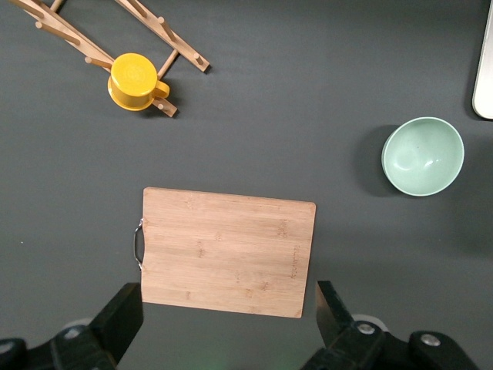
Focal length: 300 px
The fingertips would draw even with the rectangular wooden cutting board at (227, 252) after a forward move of 41.5 cm.
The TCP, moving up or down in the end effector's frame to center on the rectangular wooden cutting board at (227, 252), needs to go 10.0 cm down.
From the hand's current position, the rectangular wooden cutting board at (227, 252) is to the left.
